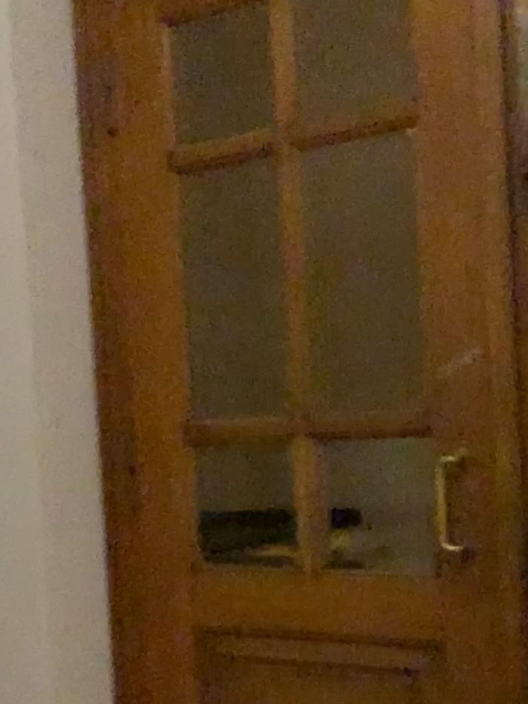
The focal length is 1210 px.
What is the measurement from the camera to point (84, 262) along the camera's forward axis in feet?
10.8

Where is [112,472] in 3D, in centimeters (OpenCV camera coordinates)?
(-41, 33, 328)

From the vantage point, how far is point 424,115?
2724mm

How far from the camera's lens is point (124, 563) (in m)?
3.23

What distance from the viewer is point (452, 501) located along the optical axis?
8.90 feet

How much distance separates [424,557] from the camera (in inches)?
106

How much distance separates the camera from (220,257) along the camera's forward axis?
3133 mm

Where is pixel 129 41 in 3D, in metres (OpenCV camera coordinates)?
(-0.36, -0.83, 3.34)

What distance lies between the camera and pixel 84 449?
10.7 ft

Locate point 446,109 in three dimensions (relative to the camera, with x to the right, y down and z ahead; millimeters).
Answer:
(405, -533, 2723)

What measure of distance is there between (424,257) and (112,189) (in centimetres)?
100

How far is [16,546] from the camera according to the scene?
3.12 meters

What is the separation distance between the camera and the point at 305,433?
2.85 meters
